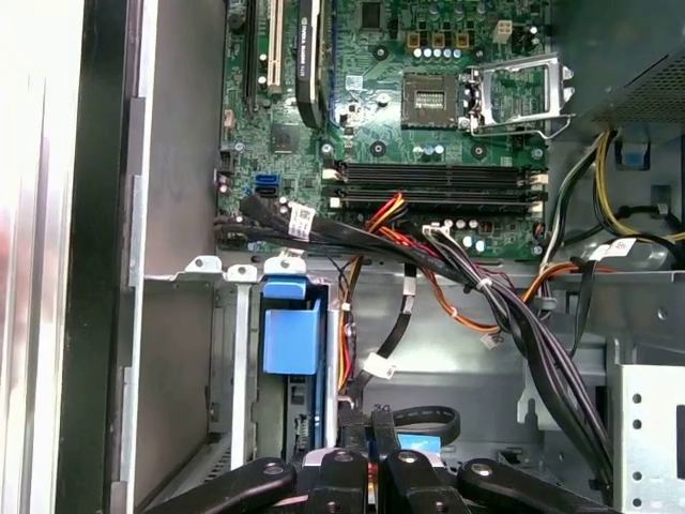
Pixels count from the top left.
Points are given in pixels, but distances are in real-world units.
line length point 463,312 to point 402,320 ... 8 cm
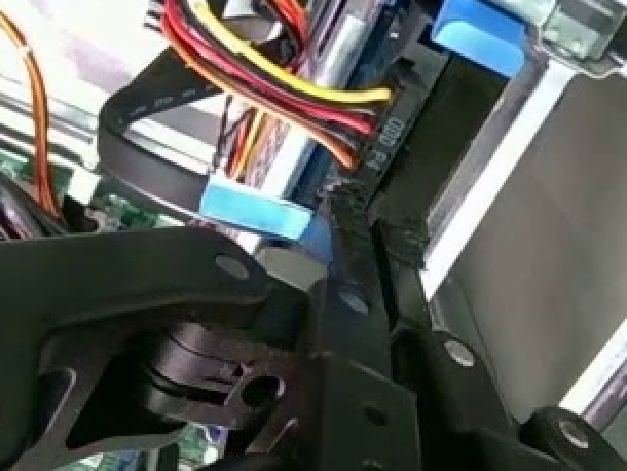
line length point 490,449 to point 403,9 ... 9 cm
